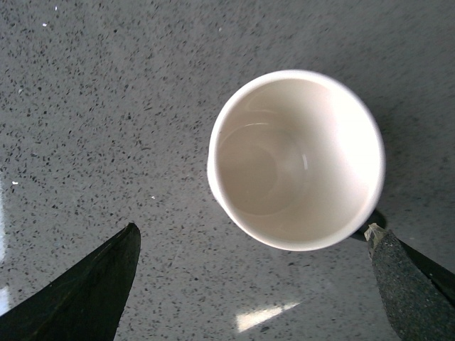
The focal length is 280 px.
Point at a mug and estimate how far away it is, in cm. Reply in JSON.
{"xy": [296, 165], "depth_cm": 23.1}
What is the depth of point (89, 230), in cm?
21.2
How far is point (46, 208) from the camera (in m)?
0.209
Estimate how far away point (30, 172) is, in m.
0.209
